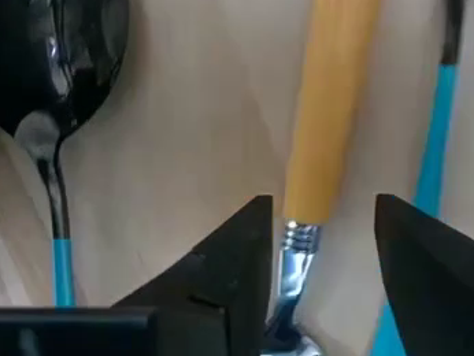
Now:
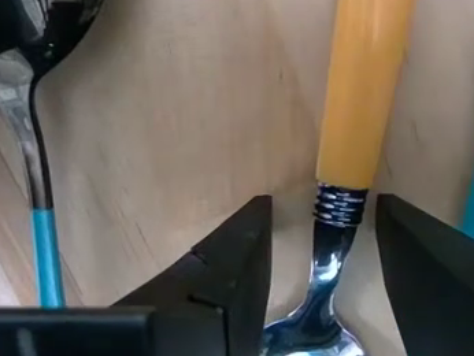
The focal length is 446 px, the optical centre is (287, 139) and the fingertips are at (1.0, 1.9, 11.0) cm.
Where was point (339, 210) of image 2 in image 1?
[301, 241]
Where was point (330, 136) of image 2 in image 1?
[295, 173]
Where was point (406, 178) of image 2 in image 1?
[355, 219]
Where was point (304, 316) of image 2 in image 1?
[275, 325]
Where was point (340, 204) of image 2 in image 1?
[302, 237]
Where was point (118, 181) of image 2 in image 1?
[124, 220]
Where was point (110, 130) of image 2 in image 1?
[119, 179]
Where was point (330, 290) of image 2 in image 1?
[295, 305]
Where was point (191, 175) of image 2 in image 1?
[183, 214]
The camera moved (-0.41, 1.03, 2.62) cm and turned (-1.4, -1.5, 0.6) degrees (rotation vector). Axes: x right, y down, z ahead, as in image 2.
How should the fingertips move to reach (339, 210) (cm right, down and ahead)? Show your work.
Same point in image 1: (301, 241)
Lens distortion: small
With the camera's turn undone = (301, 241) rotated by (1.4, 1.5, -0.6) degrees = (314, 229)
Shift in x = 314 - 339 = -25 px
Pixels from centre = 314 - 287 = 27 px
Depth = (focal length * move right - pixels from centre * move ahead) / shift = (446 * (-0.41) - 27 * 2.62) / (-25) = (-182.86 - 70.74) / (-25) = -253.6 / (-25) = 10.1 cm
Right of the camera = (x - centre x) * depth / focal length = (339 - 287) * 10.1 / 446 = 1.2 cm
Down from the camera = (y - centre y) * depth / focal length = (210 - 139) * 10.1 / 446 = 1.6 cm
From the fingertips = (right, down, depth) - fingertips = (1.2, 1.6, 10.1) - (1.0, 1.9, 11.0) = (0.2, -0.3, -0.9) cm
Between the fingers? yes
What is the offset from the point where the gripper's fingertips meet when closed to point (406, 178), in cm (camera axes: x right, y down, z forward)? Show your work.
Same point in image 1: (355, 219)
Lens distortion: small
With the camera's turn undone = (355, 219) rotated by (1.4, 1.5, -0.6) degrees = (367, 207)
Shift in x = 367 - 406 = -39 px
Pixels from centre = 367 - 287 = 80 px
Depth = (focal length * move right - pixels from centre * move ahead) / shift = (446 * (-0.41) - 80 * 2.62) / (-39) = (-182.86 - 209.6) / (-39) = -392.46 / (-39) = 10.1 cm
Right of the camera = (x - centre x) * depth / focal length = (406 - 287) * 10.1 / 446 = 2.7 cm
Down from the camera = (y - centre y) * depth / focal length = (178 - 139) * 10.1 / 446 = 0.9 cm
From the fingertips = (right, down, depth) - fingertips = (2.7, 0.9, 10.1) - (1.0, 1.9, 11.0) = (1.7, -1.0, -0.9) cm
Between the fingers? maybe
